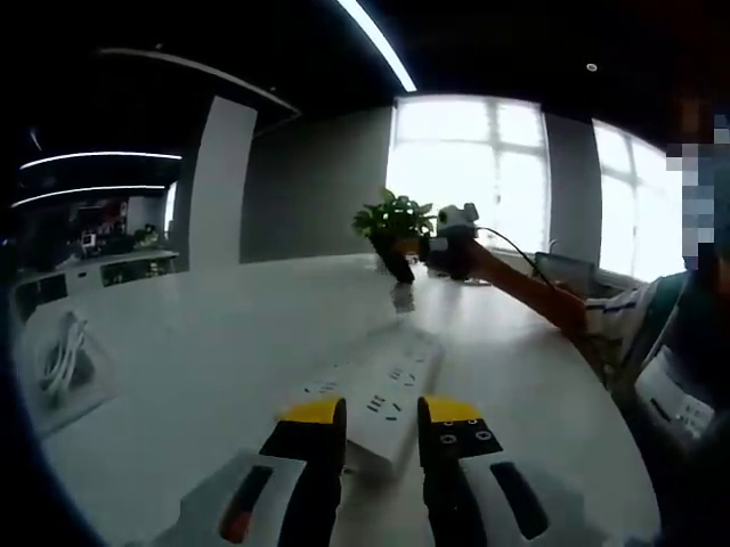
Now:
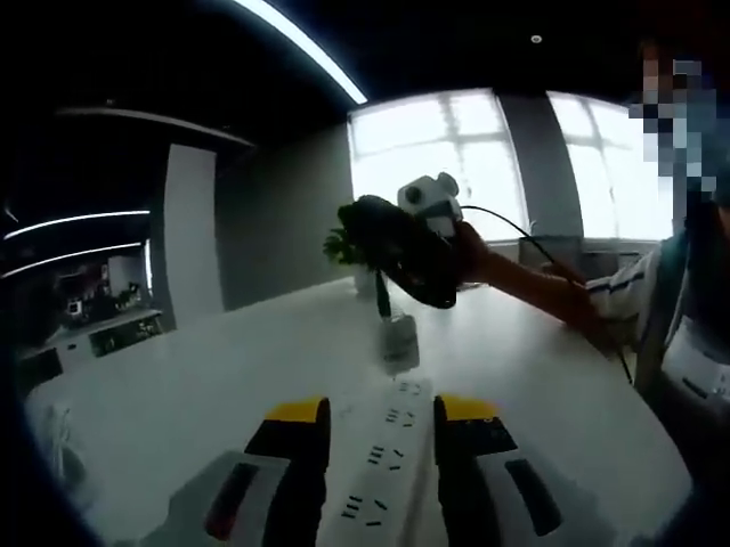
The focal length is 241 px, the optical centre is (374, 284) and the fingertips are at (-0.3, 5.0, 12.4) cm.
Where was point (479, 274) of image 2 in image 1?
[488, 276]
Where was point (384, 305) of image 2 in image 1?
[405, 275]
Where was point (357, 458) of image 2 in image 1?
[360, 402]
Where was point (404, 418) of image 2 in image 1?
[403, 378]
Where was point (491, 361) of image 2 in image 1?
[485, 346]
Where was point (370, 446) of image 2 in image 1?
[371, 394]
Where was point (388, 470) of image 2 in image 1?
[385, 419]
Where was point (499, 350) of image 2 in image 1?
[493, 339]
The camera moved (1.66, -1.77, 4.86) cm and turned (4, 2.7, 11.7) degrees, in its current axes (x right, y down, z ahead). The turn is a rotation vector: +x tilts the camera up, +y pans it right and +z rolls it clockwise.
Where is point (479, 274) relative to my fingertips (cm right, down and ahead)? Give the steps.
Match in image 1: (488, 276)
Lens distortion: small
Corrected for the turn = (488, 276) rotated by (-4, -2.7, -11.7) degrees = (472, 271)
Parallax in x = 472 - 479 = -7 px, too small to triangulate
Estimated depth ≈ 29.6 cm
Right of the camera ≈ 13.9 cm
Down from the camera ≈ -1.4 cm
Offset = (right, down, depth) - fingertips = (13.9, -1.4, 29.6) - (-0.3, 5.0, 12.4) = (14.2, -6.4, 17.2) cm
Would closing now pinch that exact spot? no
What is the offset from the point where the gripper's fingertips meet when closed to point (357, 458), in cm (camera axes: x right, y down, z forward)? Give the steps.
Match in image 1: (360, 402)
Lens distortion: too large to triangulate
Estimated depth ≈ 15.8 cm
Right of the camera ≈ -1.4 cm
Down from the camera ≈ 14.2 cm
Offset = (right, down, depth) - fingertips = (-1.4, 14.2, 15.8) - (-0.3, 5.0, 12.4) = (-1.1, 9.2, 3.4) cm
Would closing now pinch that exact spot? no
